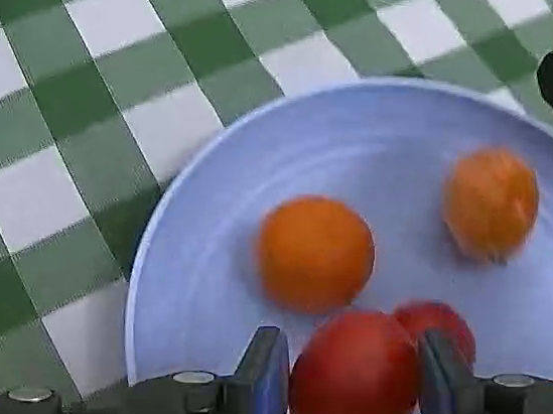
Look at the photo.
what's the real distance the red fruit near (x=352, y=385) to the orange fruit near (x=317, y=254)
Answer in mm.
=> ~96 mm
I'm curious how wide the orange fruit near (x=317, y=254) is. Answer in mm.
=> ~39 mm
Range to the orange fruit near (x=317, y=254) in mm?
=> ~237 mm
